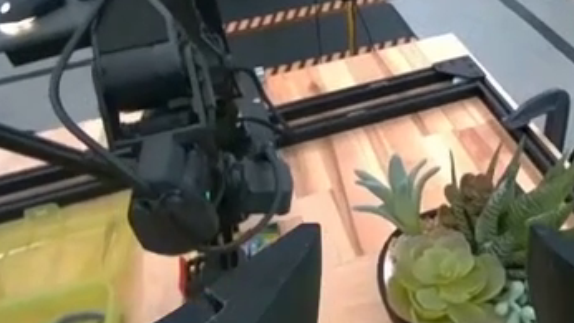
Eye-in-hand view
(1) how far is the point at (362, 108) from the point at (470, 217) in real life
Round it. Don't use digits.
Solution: forty-eight centimetres
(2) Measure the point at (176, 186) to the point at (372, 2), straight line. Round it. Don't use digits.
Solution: two hundred eighty centimetres
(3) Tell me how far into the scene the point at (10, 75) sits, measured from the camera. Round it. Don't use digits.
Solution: three hundred three centimetres
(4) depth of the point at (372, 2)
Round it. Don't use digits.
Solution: two hundred ninety-nine centimetres
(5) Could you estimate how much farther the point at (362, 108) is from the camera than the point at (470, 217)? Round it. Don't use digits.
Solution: forty-seven centimetres
